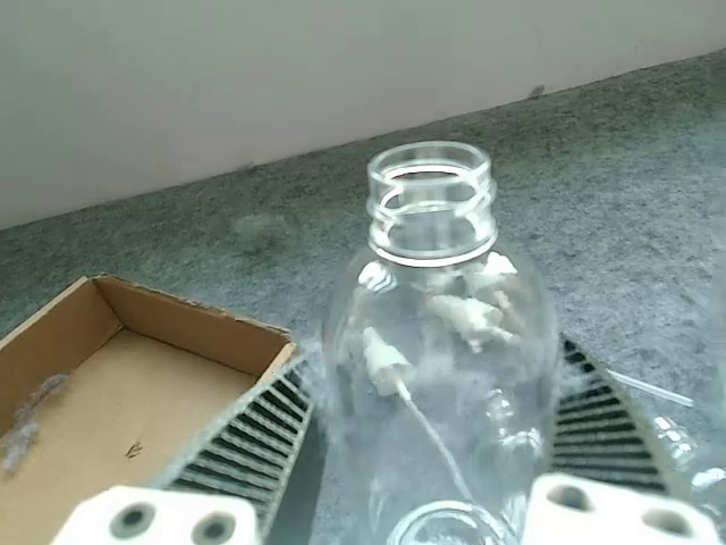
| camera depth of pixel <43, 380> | 27.8 centimetres |
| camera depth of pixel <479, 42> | 42.1 centimetres |
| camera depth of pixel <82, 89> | 39.2 centimetres |
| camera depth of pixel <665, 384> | 22.5 centimetres |
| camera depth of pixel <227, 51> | 39.3 centimetres |
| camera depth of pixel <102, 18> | 36.5 centimetres |
